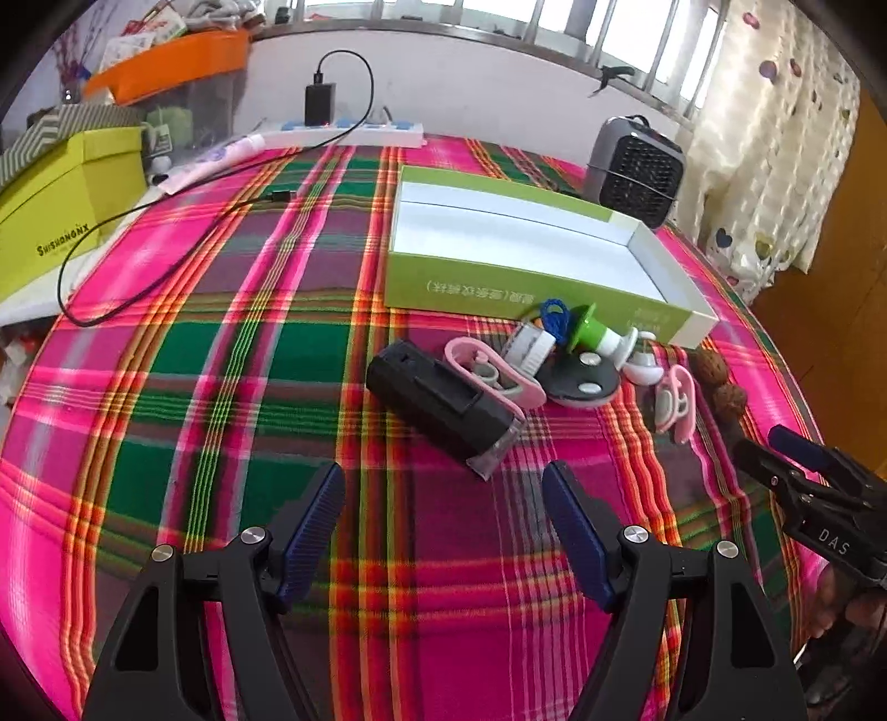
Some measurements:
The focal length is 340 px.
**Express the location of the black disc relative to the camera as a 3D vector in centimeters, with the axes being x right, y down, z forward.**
(6.4, 0.2, 14.9)

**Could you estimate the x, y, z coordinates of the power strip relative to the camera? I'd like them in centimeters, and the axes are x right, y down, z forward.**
(-11.2, -32.4, 36.3)

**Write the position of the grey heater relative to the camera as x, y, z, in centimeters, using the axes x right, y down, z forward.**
(20.9, -22.8, 27.3)

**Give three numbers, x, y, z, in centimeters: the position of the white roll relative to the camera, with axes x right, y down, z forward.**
(3.9, -1.5, 15.1)

